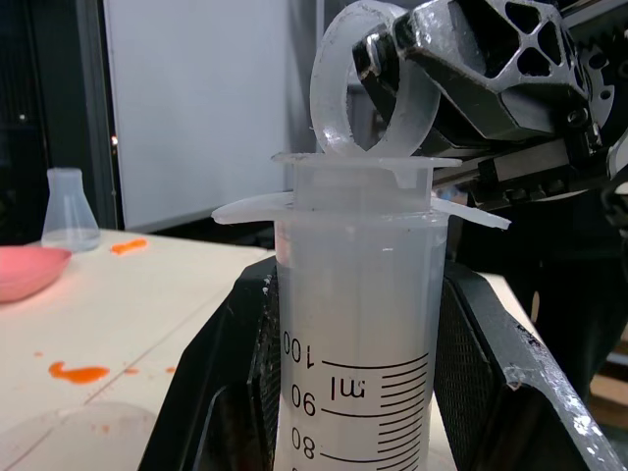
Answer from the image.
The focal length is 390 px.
Let me know the depth of the spot at [539, 119]. (in inches) Reply in plain English.
3.5 in, roughly.

Let me know the depth of the spot at [107, 145]. (in inches) Reply in plain English.
38.4 in, roughly.

Let me know the depth of the spot at [543, 174]. (in inches) Reply in plain English.
4.1 in, roughly.

Let me know the depth of the spot at [312, 375]. (in inches) Reply in plain English.
3.0 in, roughly.

Let me know the depth of the spot at [59, 285]. (in inches) Reply in plain English.
20.7 in, roughly.

Let me know the depth of the spot at [463, 454]. (in inches) Reply in plain English.
2.8 in, roughly.

Can you tell how far the spot at [509, 94] is from the camera? (in inches) Reply in plain English.
Looks like 3.0 in.

